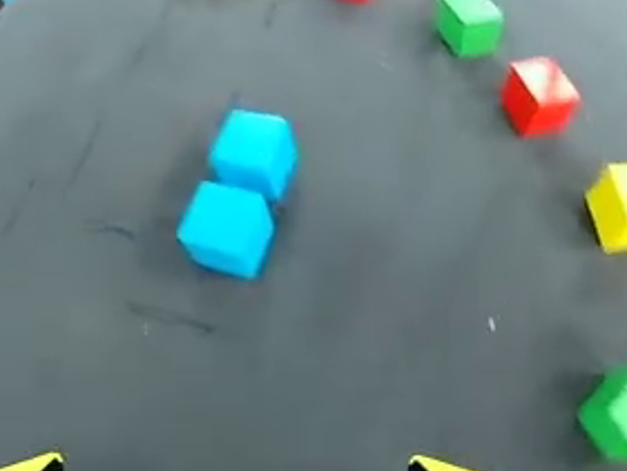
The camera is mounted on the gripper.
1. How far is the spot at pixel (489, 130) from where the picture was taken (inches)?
about 10 inches
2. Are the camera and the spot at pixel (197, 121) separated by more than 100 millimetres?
yes
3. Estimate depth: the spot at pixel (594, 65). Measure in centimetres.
about 27 centimetres
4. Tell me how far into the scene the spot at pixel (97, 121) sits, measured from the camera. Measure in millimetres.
about 272 millimetres
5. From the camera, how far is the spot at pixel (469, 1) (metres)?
about 0.25 metres
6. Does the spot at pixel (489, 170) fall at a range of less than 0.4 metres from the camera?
yes
